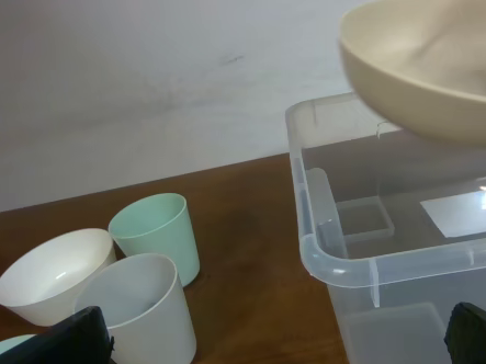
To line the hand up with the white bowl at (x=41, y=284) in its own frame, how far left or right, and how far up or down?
Left: 27.2 centimeters, then down: 19.0 centimeters.
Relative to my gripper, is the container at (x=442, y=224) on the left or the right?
Right.
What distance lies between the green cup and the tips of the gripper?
About 31.3 centimeters.
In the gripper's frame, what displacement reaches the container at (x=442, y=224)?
Right: 16.9 centimeters, then down: 11.7 centimeters, then forward: 25.4 centimeters.
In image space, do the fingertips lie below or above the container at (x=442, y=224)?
Below.
